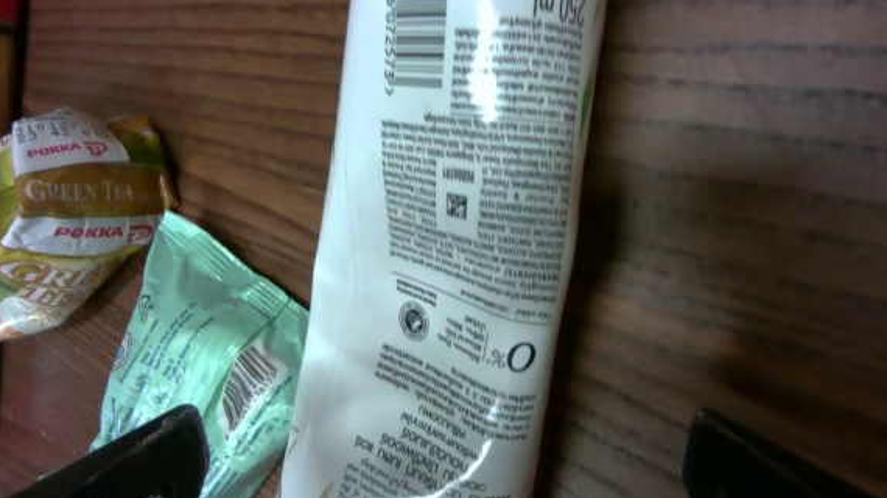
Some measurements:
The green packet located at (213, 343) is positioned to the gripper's left.
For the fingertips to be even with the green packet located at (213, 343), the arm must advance 5.6 cm.
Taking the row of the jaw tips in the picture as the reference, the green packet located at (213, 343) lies above it.
